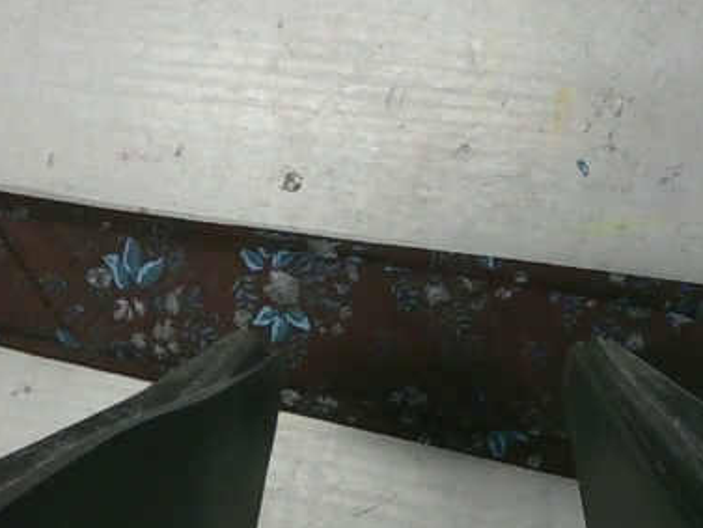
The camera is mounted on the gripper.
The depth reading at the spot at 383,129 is 0.20 m.
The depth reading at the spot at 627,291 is 0.19 m.
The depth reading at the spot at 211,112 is 0.21 m.
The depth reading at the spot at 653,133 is 0.18 m.
